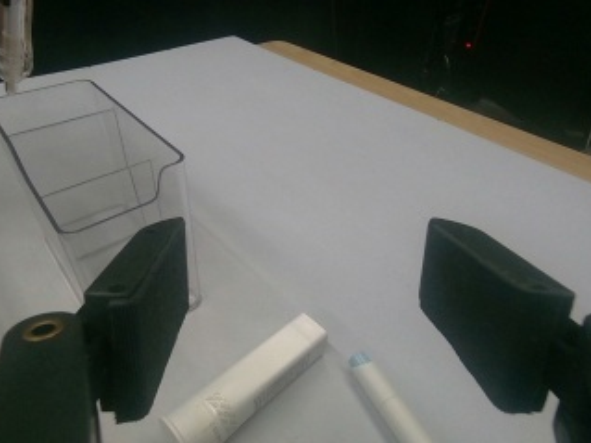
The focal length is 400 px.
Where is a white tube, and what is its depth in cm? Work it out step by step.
Position in the image: (249, 382)
Opposite edges: (233, 364), (263, 404)
Size in pixels = √((263 − 233)² + (404 − 364)²) = 50 px
Physical size ≈ 2.3 cm
Distance = focal length × physical size ÷ size in pixels = 400 × 2.3 ÷ 50 = 18.4 cm
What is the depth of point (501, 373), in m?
0.07
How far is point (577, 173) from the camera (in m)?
0.40
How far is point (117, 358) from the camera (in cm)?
6.4
